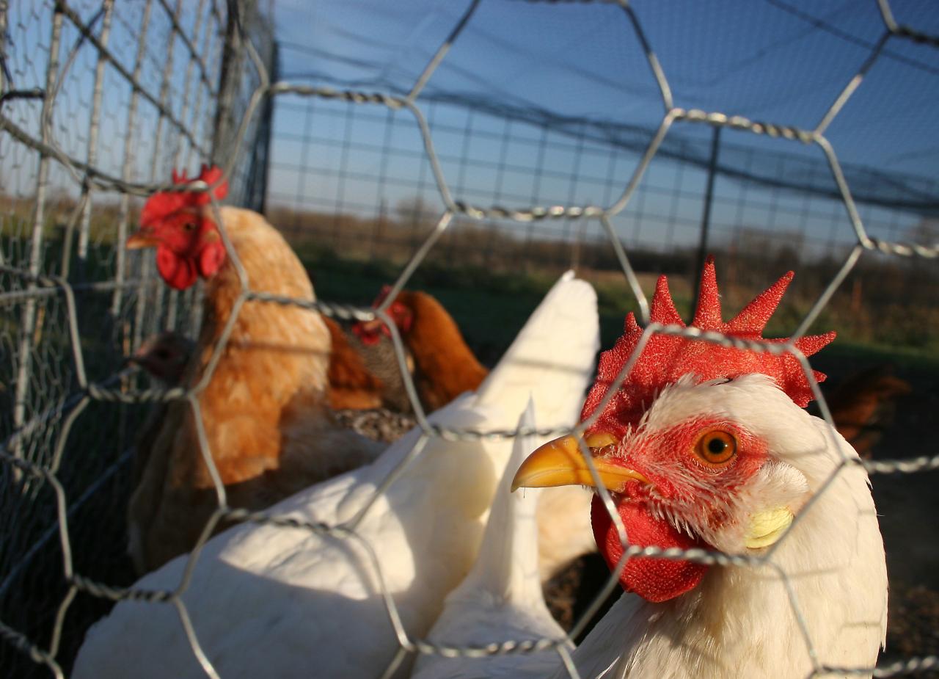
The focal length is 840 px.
(1) Checking: how far is the brown chicken seen at (242, 382) from my camera right now?
1: 1160 mm
2: 606 mm
3: 2222 mm
Solution: 2
